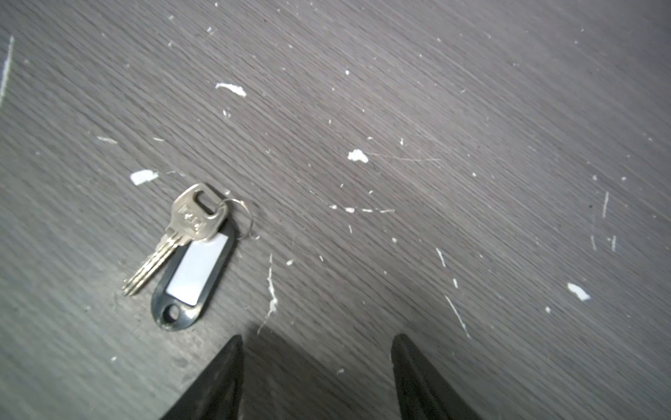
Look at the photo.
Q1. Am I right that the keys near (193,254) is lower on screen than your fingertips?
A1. No.

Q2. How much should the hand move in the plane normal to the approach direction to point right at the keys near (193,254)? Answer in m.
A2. It's 0.057 m left and 0.027 m up in the gripper's frame.

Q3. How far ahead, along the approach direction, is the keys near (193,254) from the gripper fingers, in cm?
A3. 2.0 cm more.

